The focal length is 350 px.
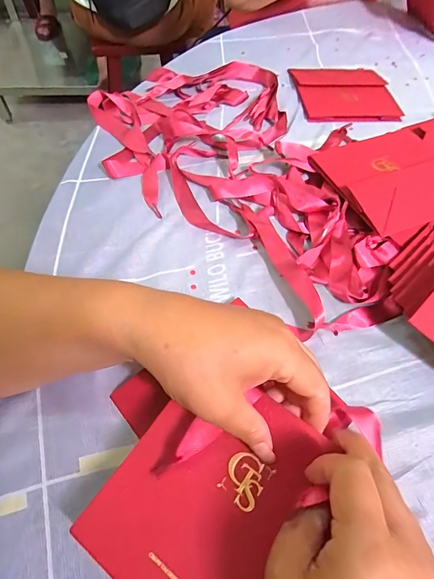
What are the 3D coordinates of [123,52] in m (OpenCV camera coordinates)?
(-0.342, -0.867, 1.276)

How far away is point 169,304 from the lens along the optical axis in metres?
0.208

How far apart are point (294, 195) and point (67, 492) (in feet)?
1.095

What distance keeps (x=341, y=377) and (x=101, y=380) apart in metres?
0.201

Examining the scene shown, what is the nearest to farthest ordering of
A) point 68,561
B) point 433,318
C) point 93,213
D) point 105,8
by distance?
point 68,561 < point 433,318 < point 93,213 < point 105,8

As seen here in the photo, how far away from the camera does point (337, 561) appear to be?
0.155 m

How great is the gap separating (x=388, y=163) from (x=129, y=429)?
0.396m

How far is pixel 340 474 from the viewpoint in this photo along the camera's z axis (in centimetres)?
18.2

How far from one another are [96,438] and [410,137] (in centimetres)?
48.8

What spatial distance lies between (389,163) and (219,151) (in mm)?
203

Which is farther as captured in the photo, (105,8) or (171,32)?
(171,32)

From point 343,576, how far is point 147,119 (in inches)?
19.80

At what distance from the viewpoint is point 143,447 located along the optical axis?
234 mm

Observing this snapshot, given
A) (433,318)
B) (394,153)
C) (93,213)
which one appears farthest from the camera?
(394,153)

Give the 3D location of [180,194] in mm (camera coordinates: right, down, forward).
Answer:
(-41, -107, 394)

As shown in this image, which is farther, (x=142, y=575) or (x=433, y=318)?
(x=433, y=318)

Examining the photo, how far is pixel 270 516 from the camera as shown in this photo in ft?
0.705

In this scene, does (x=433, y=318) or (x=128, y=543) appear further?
(x=433, y=318)

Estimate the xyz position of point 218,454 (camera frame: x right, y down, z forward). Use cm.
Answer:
(0.1, 10.9, 23.1)

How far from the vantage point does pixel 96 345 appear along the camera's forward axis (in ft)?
0.708

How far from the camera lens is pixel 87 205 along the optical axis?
38.6 centimetres

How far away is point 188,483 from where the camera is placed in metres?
0.225

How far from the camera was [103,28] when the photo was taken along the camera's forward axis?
1.181m
